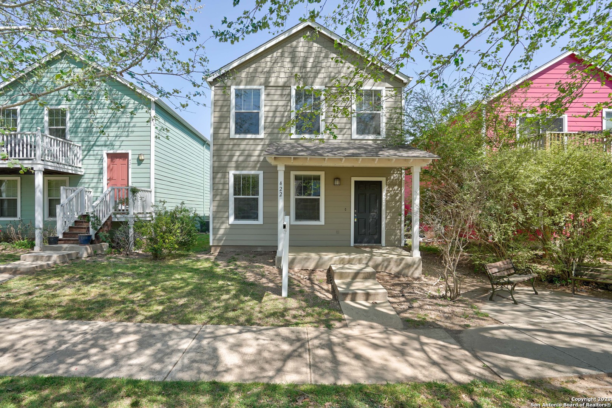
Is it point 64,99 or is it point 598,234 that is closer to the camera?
point 598,234

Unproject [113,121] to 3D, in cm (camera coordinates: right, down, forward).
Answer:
(-755, -325, 1098)

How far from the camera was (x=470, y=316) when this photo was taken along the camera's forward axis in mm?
4746

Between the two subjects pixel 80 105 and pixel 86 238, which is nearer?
pixel 86 238

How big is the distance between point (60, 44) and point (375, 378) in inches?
370

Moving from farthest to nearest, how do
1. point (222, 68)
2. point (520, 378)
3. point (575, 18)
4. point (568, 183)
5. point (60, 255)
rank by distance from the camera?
point (222, 68) → point (60, 255) → point (568, 183) → point (575, 18) → point (520, 378)

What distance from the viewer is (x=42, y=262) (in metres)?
7.46

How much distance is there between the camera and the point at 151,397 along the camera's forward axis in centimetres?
263

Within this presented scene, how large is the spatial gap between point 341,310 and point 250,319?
1.56 m

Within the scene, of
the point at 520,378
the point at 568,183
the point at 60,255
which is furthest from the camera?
the point at 60,255

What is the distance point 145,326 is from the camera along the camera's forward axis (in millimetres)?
4152

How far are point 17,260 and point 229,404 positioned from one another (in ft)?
30.7

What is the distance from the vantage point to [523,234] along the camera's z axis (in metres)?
7.11

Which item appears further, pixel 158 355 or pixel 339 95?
pixel 339 95

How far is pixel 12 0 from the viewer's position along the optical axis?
6.20m

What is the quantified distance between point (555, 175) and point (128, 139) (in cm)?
1365

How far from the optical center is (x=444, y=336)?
4.00 m

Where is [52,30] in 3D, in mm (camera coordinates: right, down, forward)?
(-5519, -3777, 6094)

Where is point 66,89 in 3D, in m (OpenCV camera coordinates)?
(-9.53, -4.55, 11.16)

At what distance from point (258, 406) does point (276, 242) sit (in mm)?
7191

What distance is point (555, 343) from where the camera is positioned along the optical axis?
3.73 meters

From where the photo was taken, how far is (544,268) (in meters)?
6.84

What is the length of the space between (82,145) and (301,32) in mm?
9393
